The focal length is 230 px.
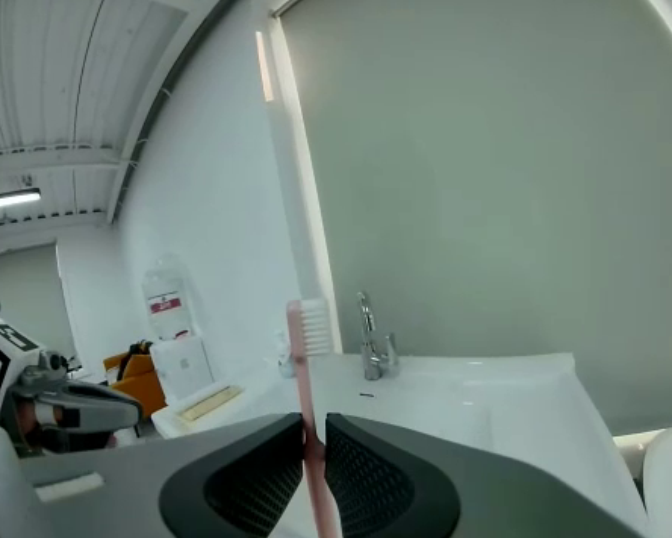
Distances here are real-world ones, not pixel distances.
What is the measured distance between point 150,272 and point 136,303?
1.952m

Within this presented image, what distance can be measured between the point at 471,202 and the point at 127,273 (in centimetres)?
379.0

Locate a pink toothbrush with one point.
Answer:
[306,379]

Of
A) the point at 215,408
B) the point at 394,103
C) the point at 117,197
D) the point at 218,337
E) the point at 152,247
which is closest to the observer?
the point at 215,408

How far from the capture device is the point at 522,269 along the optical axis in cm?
54.2

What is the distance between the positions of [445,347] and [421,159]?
0.588m

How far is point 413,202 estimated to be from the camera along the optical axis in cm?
69.4

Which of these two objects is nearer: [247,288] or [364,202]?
[364,202]

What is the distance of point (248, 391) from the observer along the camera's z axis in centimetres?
62.3

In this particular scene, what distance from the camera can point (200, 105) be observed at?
3.428 feet

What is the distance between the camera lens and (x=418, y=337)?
0.717 metres

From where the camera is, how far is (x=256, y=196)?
840 millimetres

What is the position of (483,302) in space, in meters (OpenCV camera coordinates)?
(0.432, 0.085, 0.604)

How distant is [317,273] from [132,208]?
2.607 m

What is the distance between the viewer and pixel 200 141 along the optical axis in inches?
41.41

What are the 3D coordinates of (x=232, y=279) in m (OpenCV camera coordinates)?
(-0.472, 0.040, 0.982)

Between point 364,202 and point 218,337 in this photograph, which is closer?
point 364,202

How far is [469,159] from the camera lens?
592 mm
